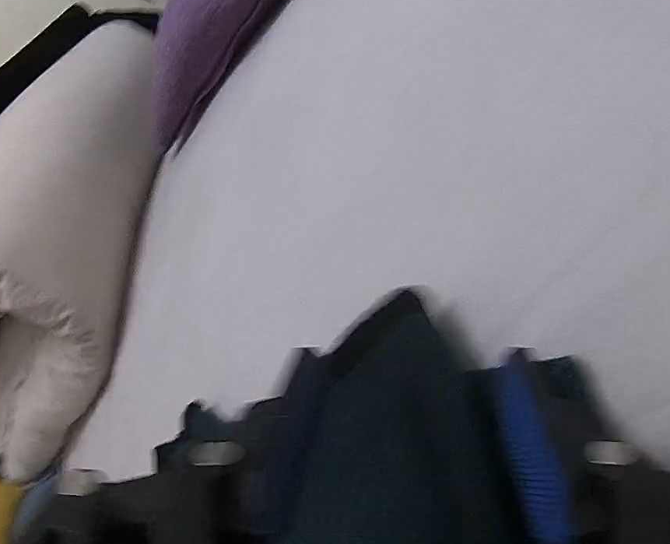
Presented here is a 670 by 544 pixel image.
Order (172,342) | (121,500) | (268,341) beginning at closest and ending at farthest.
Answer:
(121,500)
(268,341)
(172,342)

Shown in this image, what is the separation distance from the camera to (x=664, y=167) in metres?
0.09

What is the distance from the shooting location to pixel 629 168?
0.10m

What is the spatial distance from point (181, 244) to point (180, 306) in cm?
8.2

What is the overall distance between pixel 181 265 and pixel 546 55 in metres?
0.36

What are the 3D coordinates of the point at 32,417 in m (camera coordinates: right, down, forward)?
(-0.440, 0.210, 0.566)

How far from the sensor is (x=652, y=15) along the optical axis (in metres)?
0.10

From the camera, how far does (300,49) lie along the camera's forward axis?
34.9 cm

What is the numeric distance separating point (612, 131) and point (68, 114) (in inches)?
29.54

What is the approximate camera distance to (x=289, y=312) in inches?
8.91

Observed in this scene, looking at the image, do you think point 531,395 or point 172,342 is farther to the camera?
point 172,342

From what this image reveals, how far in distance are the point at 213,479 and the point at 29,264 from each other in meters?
0.53

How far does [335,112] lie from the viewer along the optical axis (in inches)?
10.01

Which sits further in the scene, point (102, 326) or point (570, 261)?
point (102, 326)

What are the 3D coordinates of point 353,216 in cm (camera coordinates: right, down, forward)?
(0.8, -2.4, 20.6)

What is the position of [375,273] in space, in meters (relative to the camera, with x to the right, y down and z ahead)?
(0.015, 0.001, 0.181)

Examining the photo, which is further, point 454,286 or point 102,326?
point 102,326

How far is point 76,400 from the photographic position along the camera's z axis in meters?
0.50

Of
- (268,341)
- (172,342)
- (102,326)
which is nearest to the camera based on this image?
(268,341)

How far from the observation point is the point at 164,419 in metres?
0.34

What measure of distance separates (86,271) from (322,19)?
0.42m

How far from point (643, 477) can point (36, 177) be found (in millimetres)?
681

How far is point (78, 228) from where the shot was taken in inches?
22.03
